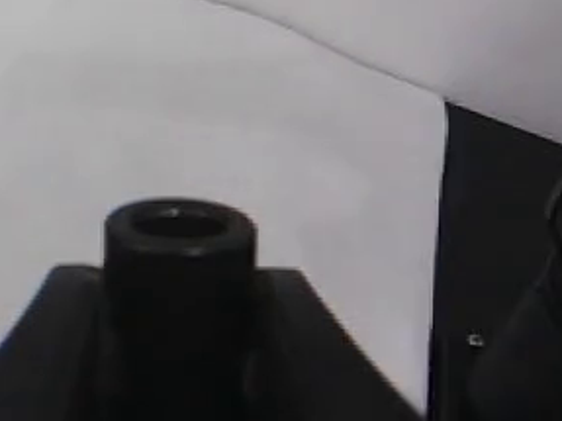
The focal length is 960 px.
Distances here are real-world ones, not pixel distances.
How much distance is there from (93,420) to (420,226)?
1.749 ft

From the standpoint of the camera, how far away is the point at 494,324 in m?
0.59

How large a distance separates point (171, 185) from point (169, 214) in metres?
0.47

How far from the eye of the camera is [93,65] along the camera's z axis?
642 millimetres

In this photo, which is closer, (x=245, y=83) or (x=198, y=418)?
(x=198, y=418)

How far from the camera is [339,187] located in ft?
2.08

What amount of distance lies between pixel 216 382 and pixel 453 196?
1.858ft

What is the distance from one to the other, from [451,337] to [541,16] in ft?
0.81

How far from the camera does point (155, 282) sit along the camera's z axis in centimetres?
10.1

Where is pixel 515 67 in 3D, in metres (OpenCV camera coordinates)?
(0.166, -0.103, 0.711)

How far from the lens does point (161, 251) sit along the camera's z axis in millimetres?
101

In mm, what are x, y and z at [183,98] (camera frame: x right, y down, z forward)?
(-65, -74, 644)

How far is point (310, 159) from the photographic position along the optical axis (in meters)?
0.64

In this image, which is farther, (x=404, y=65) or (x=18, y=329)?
(x=404, y=65)

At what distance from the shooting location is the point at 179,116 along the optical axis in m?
0.63

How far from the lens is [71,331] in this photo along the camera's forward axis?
0.319 feet

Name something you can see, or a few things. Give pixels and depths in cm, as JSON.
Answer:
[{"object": "black sleeve", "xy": [175, 406], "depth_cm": 10.6}]

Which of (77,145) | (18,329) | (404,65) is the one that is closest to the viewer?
(18,329)
